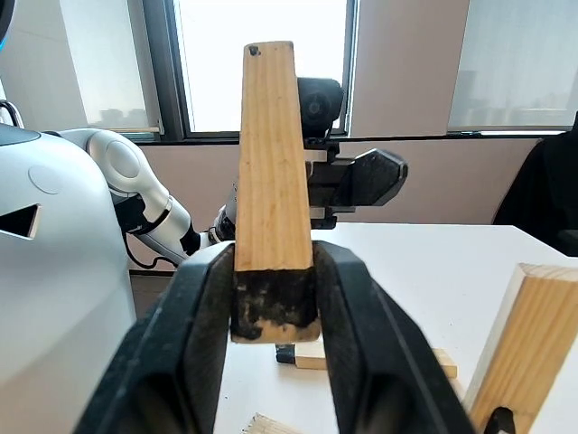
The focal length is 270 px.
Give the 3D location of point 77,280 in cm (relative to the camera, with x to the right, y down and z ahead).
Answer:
(-15.7, 3.7, 20.9)

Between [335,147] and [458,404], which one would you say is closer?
[458,404]

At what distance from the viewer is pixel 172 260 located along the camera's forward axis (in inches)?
15.57

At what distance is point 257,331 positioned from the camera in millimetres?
95

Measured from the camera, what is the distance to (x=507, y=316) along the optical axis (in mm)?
169

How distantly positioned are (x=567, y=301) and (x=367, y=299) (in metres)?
0.17

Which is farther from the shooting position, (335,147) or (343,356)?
(335,147)

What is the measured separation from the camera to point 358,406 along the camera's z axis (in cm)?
5.7

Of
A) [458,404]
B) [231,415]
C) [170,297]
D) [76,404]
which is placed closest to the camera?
[458,404]

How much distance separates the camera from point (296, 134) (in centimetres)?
13.1

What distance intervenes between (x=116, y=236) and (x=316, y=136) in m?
0.20

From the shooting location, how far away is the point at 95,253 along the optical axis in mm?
225

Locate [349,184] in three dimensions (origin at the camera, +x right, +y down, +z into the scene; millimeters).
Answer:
(49, -35, 204)

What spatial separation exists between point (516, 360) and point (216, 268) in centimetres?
19.8

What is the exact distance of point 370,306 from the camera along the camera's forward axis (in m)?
0.06

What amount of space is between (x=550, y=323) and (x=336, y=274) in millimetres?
171

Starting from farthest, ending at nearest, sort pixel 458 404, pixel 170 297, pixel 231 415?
pixel 231 415
pixel 170 297
pixel 458 404

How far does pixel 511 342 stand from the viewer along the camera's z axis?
16.8 centimetres

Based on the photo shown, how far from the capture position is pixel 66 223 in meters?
0.20

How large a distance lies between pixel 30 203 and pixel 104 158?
118 millimetres

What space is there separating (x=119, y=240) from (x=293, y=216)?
0.23m

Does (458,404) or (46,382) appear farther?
(46,382)

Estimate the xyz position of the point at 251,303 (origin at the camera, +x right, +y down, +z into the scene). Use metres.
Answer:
(-0.011, 0.025, 0.095)
